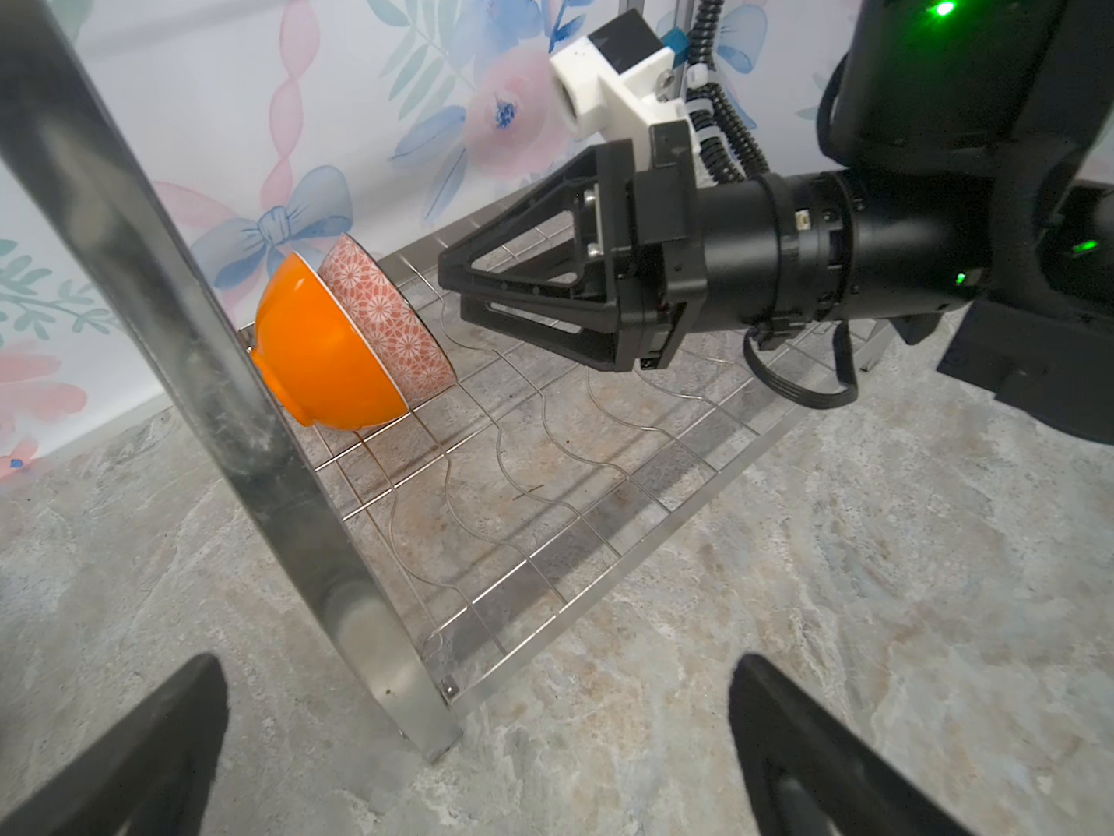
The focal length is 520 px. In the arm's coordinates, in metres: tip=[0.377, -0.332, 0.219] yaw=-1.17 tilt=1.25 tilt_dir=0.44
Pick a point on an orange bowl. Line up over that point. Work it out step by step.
Orange bowl: at (322, 359)
Where the gripper would land: (531, 833)
Offset right in the image ≈ -0.097 m
Offset up in the image ≈ 0.180 m
Image right, in the arm's axes = (cos(yaw), sin(yaw)) = (cos(-1.17), sin(-1.17)) = (0.390, -0.921)
Image up, in the arm's axes = (-sin(yaw), cos(yaw)) = (0.921, 0.390)
Move = offset right * image right + offset up * image up = -0.097 * (0.390, -0.921) + 0.180 * (0.921, 0.390) = (0.128, 0.160) m
New position = tip + move = (0.377, -0.332) + (0.128, 0.160) = (0.505, -0.172) m
Distance to move = sqrt(0.128^2 + 0.160^2) = 0.205 m
Lined up before the move (within 0.02 m)? 0.205 >= 0.02, so no
